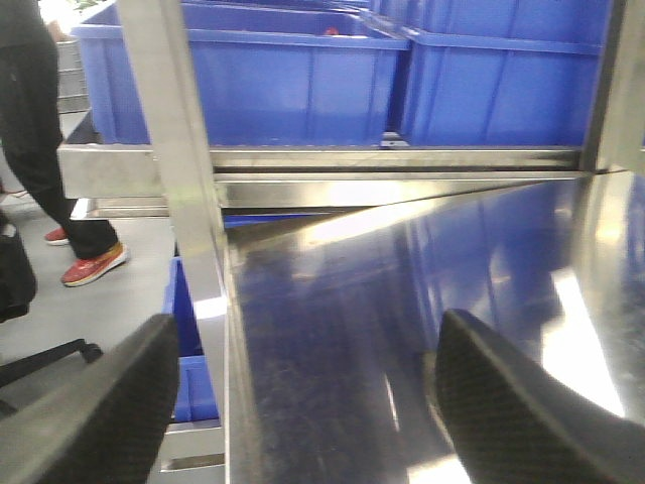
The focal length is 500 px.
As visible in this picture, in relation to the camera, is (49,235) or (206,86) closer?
(206,86)

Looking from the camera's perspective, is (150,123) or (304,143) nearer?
(150,123)

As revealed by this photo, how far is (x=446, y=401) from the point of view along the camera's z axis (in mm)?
113

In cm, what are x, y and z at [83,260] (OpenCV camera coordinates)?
(-92.0, 16.5, 201.3)

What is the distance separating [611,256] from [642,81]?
29.5cm

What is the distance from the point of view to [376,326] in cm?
47.7

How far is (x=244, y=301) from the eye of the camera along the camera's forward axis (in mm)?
530

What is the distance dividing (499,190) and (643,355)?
34.6 centimetres

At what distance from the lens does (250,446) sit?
1.212 ft

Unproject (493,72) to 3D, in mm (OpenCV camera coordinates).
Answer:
(273, -222, 750)

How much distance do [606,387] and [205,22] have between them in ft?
2.791

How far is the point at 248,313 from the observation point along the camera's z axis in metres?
0.511

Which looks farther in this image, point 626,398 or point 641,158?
point 641,158

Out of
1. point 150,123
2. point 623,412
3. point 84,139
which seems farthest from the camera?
point 84,139

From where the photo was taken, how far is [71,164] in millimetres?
647

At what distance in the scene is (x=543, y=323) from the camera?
1.543 feet

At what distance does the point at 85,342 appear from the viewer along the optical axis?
1.596 m

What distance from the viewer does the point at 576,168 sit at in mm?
785

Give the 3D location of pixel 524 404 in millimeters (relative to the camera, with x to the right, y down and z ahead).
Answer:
(34, 29, 79)

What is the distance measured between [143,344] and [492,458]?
6.9 centimetres

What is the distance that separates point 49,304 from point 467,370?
2054 mm

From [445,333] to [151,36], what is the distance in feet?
1.742

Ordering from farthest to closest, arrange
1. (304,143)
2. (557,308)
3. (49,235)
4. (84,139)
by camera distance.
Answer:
(49,235) → (304,143) → (84,139) → (557,308)
